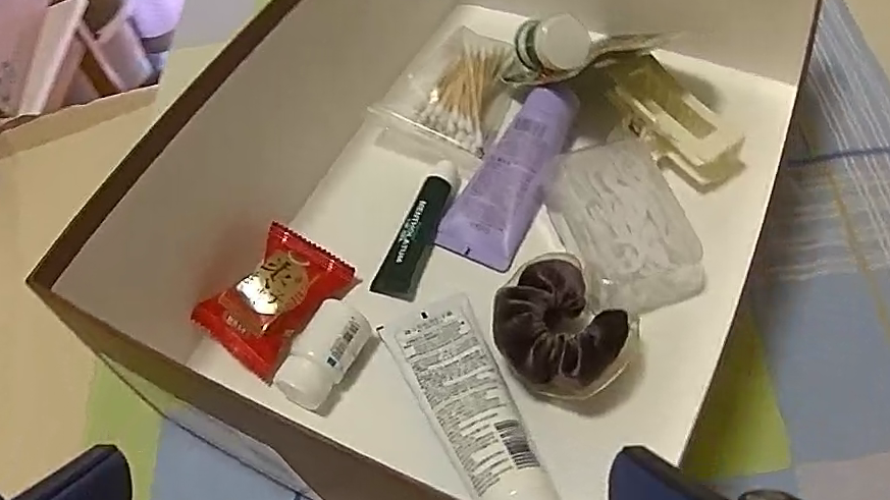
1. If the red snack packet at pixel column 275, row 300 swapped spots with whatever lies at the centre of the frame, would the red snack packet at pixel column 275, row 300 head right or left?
right
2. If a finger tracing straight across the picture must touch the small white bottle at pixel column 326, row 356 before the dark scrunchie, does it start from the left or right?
left
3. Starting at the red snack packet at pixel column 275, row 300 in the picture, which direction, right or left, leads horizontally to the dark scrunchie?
right
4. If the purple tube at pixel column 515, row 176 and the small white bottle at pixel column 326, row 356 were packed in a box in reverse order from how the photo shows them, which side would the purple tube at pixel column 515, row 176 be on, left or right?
left
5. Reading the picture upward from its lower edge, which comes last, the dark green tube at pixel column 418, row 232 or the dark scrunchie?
the dark green tube
